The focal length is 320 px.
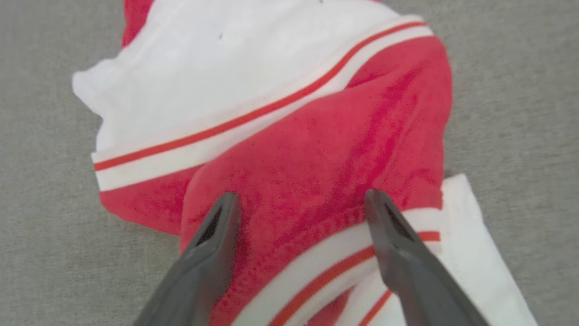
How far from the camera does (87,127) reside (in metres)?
0.191

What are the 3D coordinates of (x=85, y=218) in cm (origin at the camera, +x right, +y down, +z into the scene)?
(-11.1, 3.0, 17.6)

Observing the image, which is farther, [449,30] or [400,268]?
[449,30]

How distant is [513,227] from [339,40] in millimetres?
110

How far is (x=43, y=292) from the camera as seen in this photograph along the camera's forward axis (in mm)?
175

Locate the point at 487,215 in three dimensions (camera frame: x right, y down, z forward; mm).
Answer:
(84, 22, 129)

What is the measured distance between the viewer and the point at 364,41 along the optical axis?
13.6 centimetres

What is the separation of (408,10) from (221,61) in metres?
0.101

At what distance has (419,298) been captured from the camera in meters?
0.068

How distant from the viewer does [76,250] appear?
17.4 cm

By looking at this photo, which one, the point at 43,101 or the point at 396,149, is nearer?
the point at 396,149

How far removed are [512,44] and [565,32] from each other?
0.027 m

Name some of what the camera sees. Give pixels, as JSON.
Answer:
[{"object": "garment", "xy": [308, 143]}]

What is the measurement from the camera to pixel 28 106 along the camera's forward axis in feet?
0.686

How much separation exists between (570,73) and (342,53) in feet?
0.352

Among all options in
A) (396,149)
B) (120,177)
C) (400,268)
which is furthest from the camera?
(120,177)

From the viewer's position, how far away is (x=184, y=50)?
0.167 meters

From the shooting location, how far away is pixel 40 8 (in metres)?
0.233
